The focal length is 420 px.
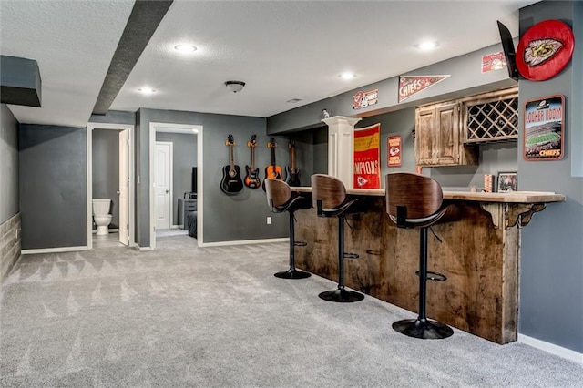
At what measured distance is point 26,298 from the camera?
3.80 m

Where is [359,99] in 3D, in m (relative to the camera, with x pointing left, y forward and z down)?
(-0.83, 5.10, -1.15)

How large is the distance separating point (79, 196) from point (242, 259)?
2929 millimetres

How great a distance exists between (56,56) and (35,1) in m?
0.98

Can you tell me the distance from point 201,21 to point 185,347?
2.25 meters

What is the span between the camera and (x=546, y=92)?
2.66 meters

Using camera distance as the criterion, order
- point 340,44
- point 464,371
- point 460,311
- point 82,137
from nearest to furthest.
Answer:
point 464,371 → point 460,311 → point 340,44 → point 82,137

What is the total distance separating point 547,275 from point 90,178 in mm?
6334

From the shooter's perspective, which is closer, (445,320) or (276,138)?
(445,320)

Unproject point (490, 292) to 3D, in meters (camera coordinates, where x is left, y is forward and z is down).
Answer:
(-1.30, 2.74, 0.65)

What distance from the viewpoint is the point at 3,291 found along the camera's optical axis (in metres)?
4.03

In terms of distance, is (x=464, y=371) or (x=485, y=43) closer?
(x=464, y=371)

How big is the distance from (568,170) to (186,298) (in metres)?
3.11

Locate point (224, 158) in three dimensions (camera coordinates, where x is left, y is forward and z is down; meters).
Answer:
(1.15, 7.18, -0.62)

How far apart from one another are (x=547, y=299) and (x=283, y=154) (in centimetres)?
552

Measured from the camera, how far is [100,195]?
28.7 feet

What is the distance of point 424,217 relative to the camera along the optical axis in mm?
2711

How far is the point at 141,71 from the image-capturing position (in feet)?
14.4

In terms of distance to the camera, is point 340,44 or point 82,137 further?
point 82,137

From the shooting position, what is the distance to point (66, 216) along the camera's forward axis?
6.50 metres

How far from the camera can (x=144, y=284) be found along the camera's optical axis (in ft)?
14.2

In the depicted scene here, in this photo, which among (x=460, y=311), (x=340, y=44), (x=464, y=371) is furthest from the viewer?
(x=340, y=44)

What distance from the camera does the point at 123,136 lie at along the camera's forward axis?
7.17m
